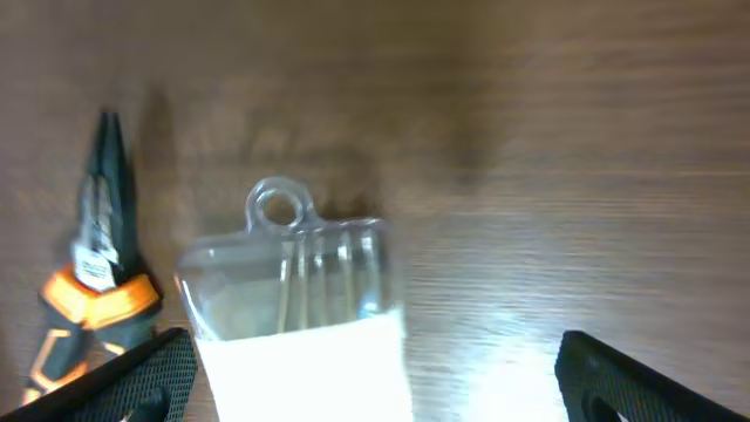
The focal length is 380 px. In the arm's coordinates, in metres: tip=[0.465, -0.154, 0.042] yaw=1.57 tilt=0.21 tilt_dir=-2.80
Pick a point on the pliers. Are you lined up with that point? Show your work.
Pliers: at (100, 299)
Where the gripper would land: (376, 306)
Gap right in the picture ~ -0.104 m
Gap up in the picture ~ -0.009 m
Picture right, in the arm's axes = (cos(yaw), sin(yaw)) = (cos(1.57), sin(1.57)) = (0.001, 1.000)
Picture up, in the arm's axes = (-sin(yaw), cos(yaw)) = (-1.000, 0.001)
Move = gap right * picture right + gap up * picture up = -0.104 * (0.001, 1.000) + (-0.009) * (-1.000, 0.001) = (0.009, -0.104) m
Goal = tip + move = (0.465, -0.154) + (0.009, -0.104) = (0.474, -0.258) m
Length of the move = sqrt(0.009**2 + (-0.104)**2) = 0.104 m
Lined up (within 0.02 m)? 0.104 >= 0.02, so no
